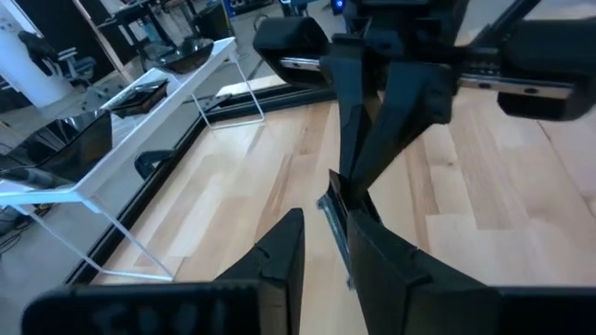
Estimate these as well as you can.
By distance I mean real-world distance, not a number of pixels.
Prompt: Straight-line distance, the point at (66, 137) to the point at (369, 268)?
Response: It's about 13.7 inches.

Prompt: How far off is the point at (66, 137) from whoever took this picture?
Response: Somewhere near 12.0 inches.

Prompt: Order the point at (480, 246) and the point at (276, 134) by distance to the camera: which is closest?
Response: The point at (480, 246), by the look of it.

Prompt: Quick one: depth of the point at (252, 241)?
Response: 13.8 inches from the camera.

